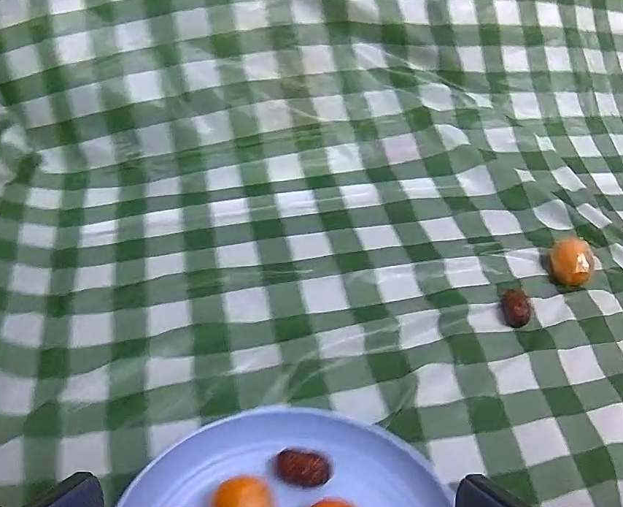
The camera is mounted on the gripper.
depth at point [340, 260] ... 45.5 cm.
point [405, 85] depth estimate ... 57.5 cm.
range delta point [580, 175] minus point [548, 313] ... 14.0 cm.
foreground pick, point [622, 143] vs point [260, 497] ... Point [260, 497].
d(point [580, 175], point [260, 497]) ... 48.9 cm.
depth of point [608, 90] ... 60.1 cm.
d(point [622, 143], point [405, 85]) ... 28.2 cm.
